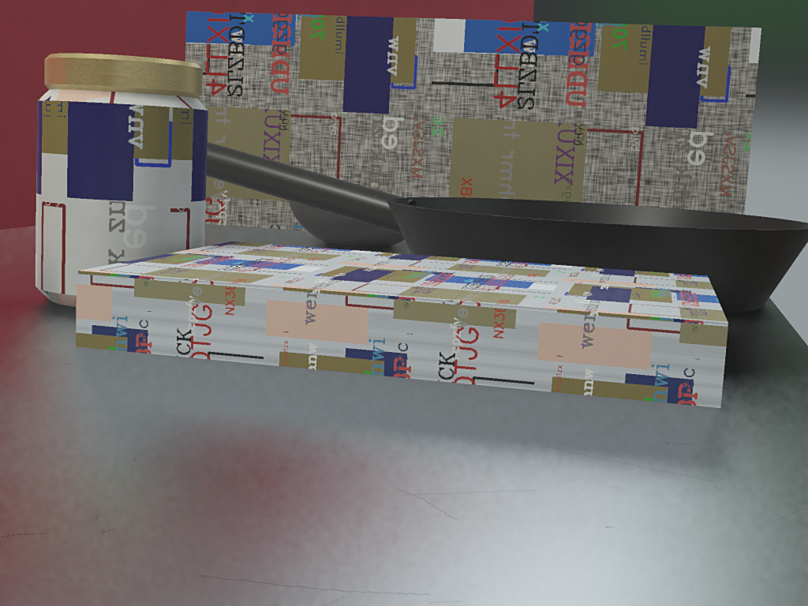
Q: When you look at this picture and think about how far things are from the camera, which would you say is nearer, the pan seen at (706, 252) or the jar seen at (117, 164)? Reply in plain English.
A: Measured from the camera, the closer of the pan seen at (706, 252) and the jar seen at (117, 164) is the jar.
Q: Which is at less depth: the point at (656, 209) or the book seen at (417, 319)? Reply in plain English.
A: Weighing the point at (656, 209) against the book seen at (417, 319) for camera distance, the nearer is the book seen at (417, 319).
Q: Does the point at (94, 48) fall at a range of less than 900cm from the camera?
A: yes
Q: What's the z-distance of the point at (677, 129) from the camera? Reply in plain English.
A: The estimated depth of the point at (677, 129) from the camera is 107.7cm.
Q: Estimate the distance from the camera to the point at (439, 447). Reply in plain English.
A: The range from the camera to the point at (439, 447) is 29.5cm.
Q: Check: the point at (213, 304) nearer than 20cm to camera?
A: no
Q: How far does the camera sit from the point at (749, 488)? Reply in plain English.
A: From the viewpoint of this photo, the point at (749, 488) is 27.2cm away.
